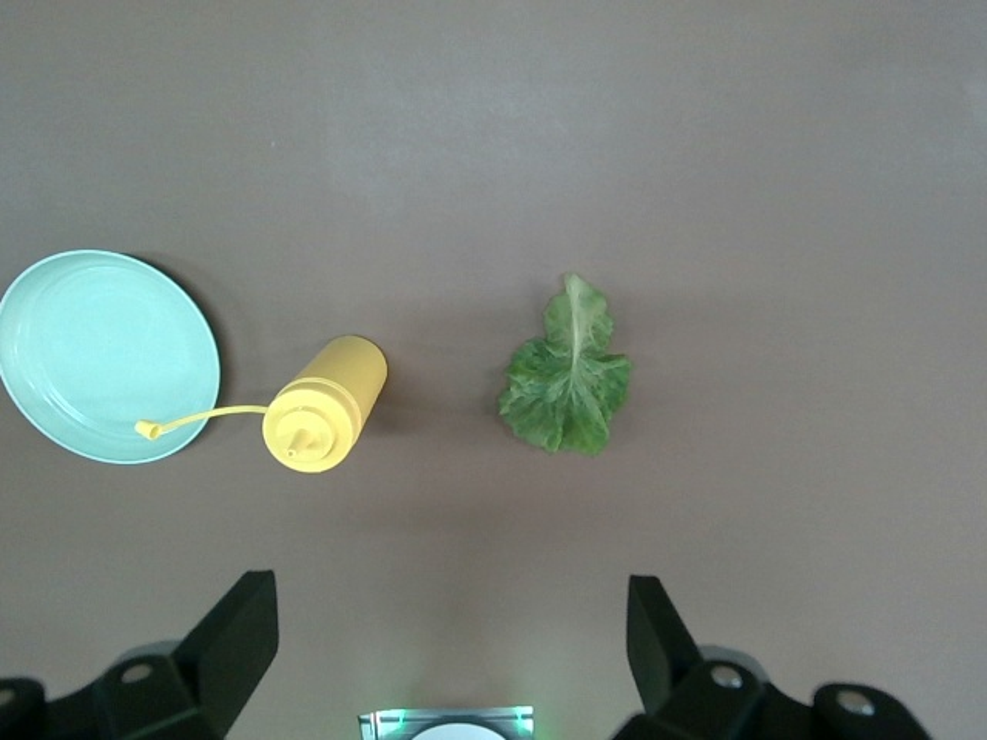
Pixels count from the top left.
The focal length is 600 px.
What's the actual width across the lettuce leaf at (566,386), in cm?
10.9
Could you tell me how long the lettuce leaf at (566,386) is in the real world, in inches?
6.0
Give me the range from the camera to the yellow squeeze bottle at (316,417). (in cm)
39.4
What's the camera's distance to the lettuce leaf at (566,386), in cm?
55.0
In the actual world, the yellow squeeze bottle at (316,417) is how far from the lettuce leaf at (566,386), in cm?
24.1
